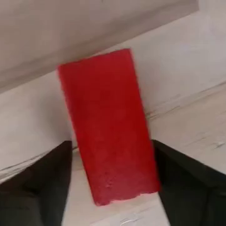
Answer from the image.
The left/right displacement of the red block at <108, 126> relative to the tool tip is 0.5 centimetres left.
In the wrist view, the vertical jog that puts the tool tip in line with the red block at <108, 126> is 2.3 centimetres up.
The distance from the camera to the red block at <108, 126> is 8.1 centimetres.
